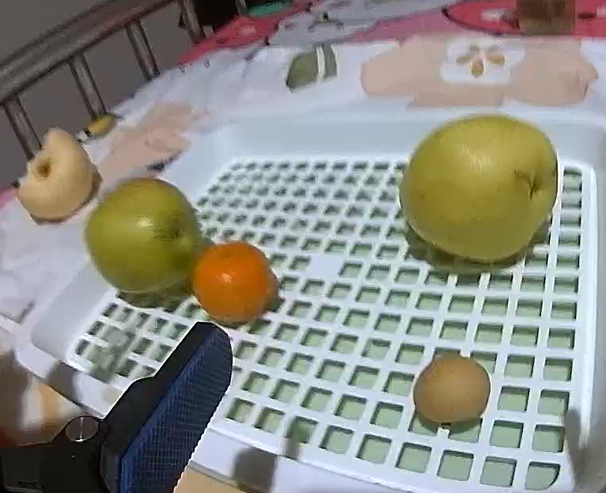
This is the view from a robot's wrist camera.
camera depth of the spot at (263, 369) (meters): 0.22
lens-to-spot at (511, 158) distance (meters): 0.18
the spot at (413, 121) depth from viewpoint (meters): 0.31
the spot at (80, 1) depth (meters): 1.59
further back: the spot at (76, 183) or the spot at (81, 437): spot at (76, 183)
depth at the spot at (31, 16) (meters): 1.44
